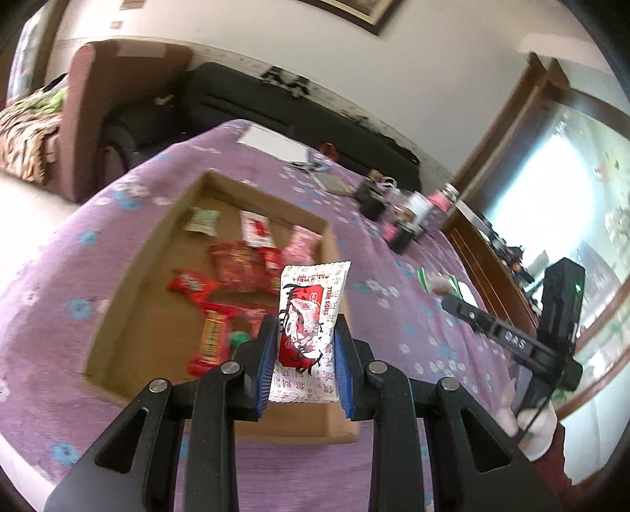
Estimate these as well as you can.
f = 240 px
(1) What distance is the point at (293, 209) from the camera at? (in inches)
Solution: 13.8in
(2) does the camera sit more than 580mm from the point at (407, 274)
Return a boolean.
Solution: false
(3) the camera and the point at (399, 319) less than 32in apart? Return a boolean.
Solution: true
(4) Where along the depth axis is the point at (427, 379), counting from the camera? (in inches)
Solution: 11.2in
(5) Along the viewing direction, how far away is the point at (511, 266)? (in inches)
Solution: 37.9in
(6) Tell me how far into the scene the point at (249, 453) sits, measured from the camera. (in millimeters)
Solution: 136mm
